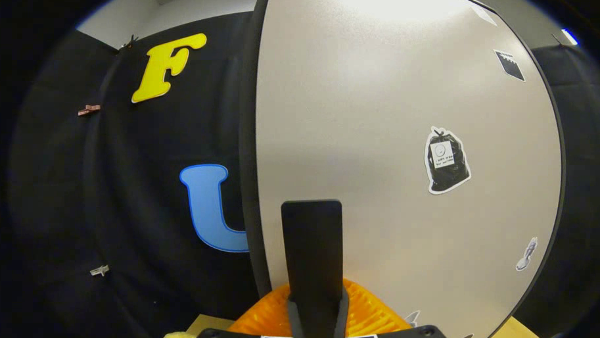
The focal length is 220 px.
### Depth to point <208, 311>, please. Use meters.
Maybe 0.519 meters.

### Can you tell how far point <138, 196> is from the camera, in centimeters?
The camera is 52.7 centimeters from point <138, 196>.

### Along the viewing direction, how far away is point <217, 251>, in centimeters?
Close to 53.1 centimeters.

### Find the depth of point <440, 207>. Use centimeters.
Looks like 12.2 centimeters.

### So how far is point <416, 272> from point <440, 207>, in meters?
Roughly 0.059 meters in a straight line.

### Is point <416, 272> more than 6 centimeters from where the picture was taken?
Yes.

